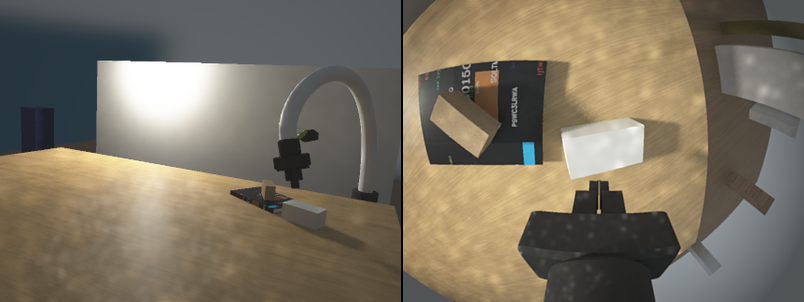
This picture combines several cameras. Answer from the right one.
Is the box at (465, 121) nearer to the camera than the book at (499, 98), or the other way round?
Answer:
The box
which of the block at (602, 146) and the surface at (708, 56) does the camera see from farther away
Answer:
The surface at (708, 56)
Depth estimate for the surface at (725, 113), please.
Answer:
142.4cm
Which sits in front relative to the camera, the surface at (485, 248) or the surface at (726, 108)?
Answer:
The surface at (485, 248)
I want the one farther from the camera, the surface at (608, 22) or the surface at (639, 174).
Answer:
The surface at (639, 174)
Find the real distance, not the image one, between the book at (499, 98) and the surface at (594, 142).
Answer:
13.4cm
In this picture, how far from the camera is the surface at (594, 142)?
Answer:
19.4cm
